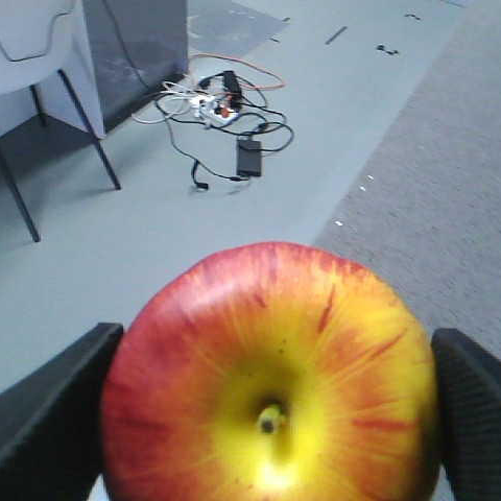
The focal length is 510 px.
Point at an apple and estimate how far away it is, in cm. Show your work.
Location: (271, 378)
Edge pixels: (109, 371), (434, 371)
Size in pixels = 434 - 109 = 325 px
True size: about 6.4 cm
Depth = focal length * true size / size in pixels = 510 * 6.4 / 325 = 10.0 cm
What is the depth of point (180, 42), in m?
2.33
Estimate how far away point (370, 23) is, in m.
3.12
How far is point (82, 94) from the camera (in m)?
1.97
